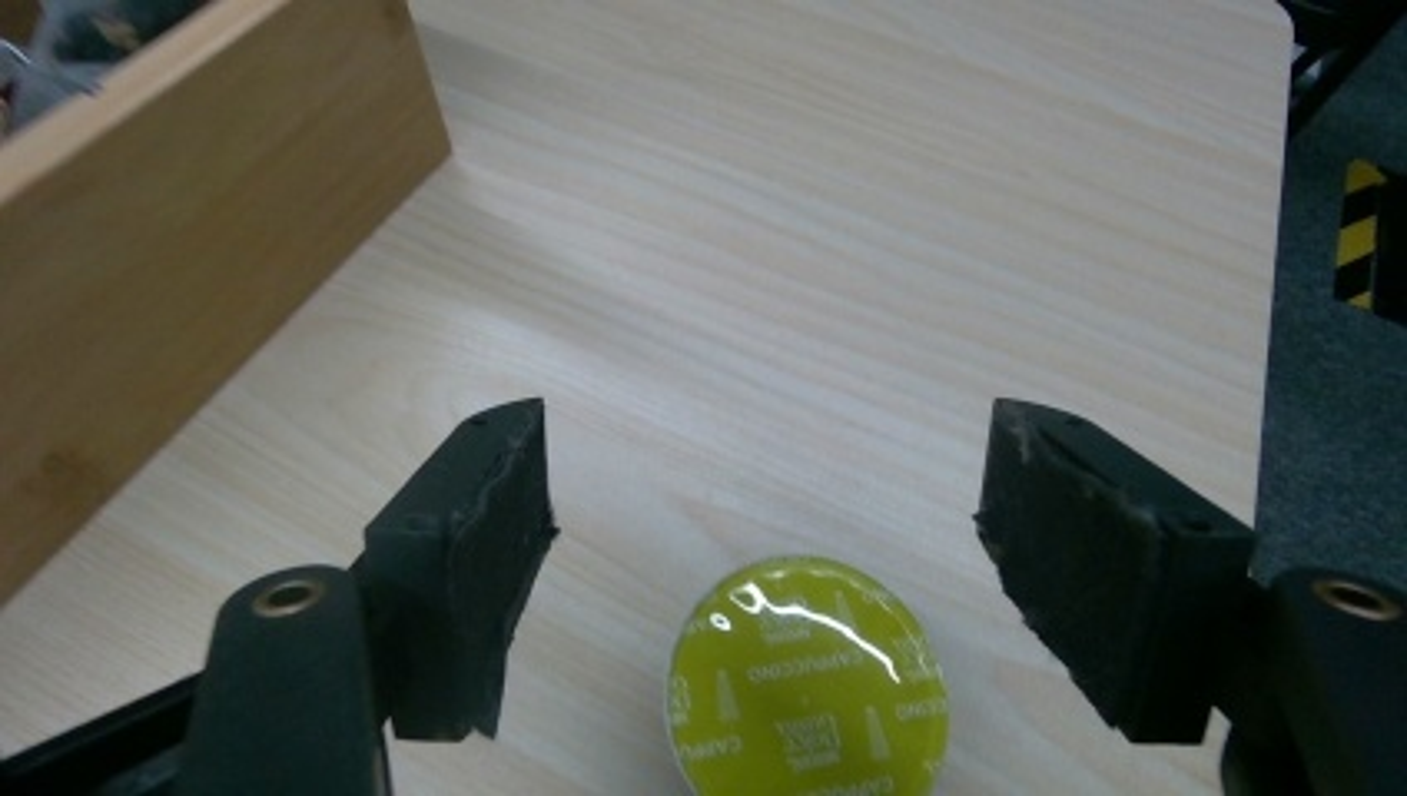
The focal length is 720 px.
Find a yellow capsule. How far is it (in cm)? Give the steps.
Pixel: (808, 681)
Endpoints: (668, 676), (940, 676)
Size in the image = 940 - 668 = 272 px
Physical size ≈ 5.2 cm
Distance = focal length · physical size / size in the image = 720 · 5.2 / 272 = 13.8 cm
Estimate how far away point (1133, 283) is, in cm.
23.5
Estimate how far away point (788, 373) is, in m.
0.212
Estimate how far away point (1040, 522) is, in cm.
8.5
